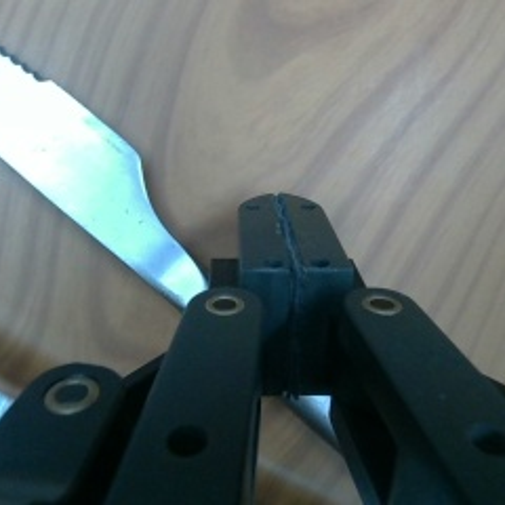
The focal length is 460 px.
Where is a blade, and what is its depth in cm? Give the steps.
Location: (19, 112)
Edge pixels: (3, 158), (59, 90)
Size in the image = sqrt((59 - 3)^2 + (158 - 90)^2) = 88 px
Actual size ≈ 2.0 cm
Distance from the camera = focal length * actual size / size in the image = 460 * 2.0 / 88 = 10.5 cm
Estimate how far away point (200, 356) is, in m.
0.064
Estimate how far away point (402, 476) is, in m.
0.055
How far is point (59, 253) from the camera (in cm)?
10.6
